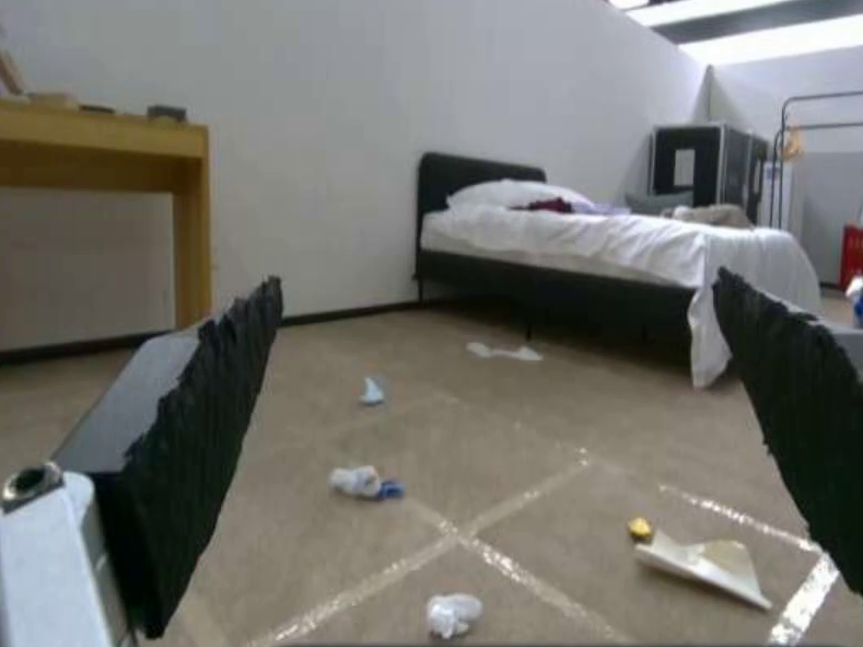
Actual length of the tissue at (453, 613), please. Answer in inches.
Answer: 4.2 inches
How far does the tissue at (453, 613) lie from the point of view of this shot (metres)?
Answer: 0.953 metres
